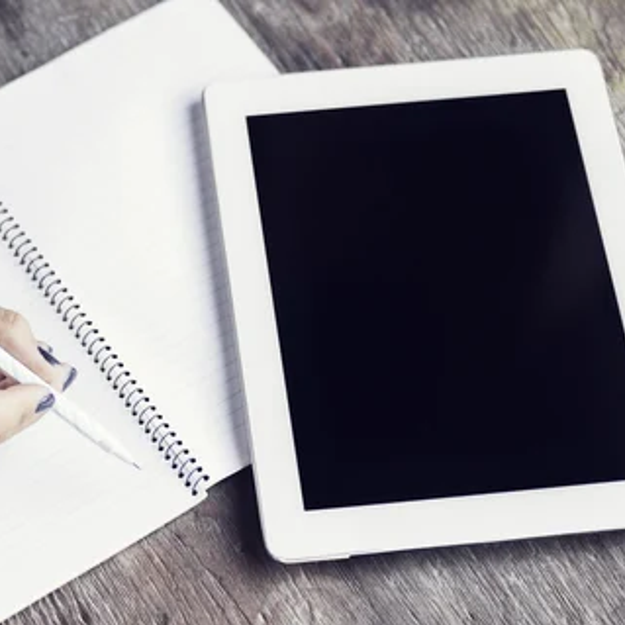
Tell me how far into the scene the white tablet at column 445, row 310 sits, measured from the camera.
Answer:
roughly 29.9 inches
